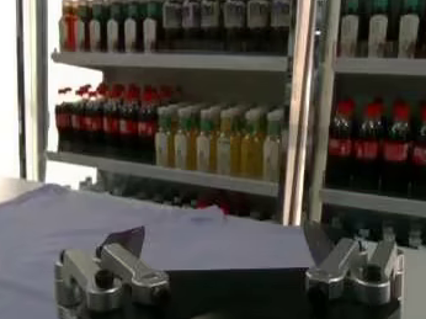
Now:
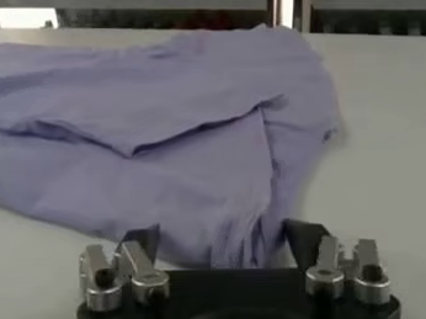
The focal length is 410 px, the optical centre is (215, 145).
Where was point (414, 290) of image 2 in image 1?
out of view
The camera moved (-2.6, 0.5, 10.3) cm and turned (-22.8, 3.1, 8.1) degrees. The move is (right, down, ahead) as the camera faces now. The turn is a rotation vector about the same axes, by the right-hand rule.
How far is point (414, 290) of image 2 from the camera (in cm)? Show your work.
Same point in image 1: out of view, so can't triangulate
Depth by eye ≈ 20.4 cm
